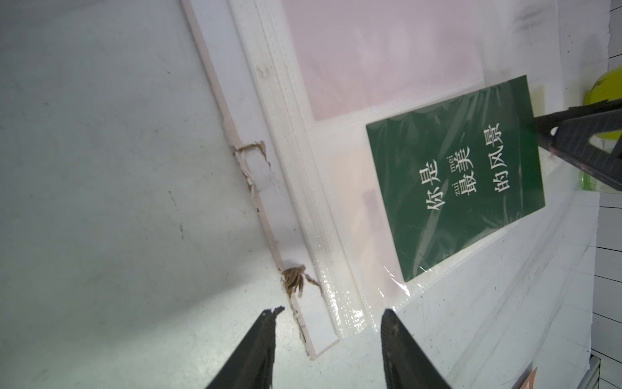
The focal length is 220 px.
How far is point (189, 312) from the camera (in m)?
0.099
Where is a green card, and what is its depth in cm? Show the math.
Position in the image: (456, 159)
Edges: (441, 102), (483, 237)
Apparent span = √((483 - 441)² + (237 - 102)²) = 141 px
Physical span ≈ 10.4 cm
Depth = focal length · physical span / apparent span = 220 · 10.4 / 141 = 16.2 cm
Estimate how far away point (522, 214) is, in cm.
17.8
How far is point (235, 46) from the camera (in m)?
0.097
